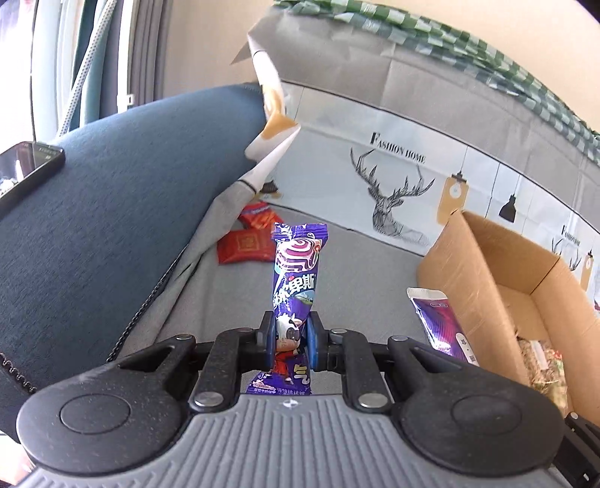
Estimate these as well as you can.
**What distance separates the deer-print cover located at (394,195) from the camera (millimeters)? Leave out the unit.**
551

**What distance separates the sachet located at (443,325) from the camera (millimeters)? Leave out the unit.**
155

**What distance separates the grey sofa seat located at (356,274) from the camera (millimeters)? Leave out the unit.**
390

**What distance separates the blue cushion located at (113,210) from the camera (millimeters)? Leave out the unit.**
178

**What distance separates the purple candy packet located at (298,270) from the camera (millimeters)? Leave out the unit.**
155

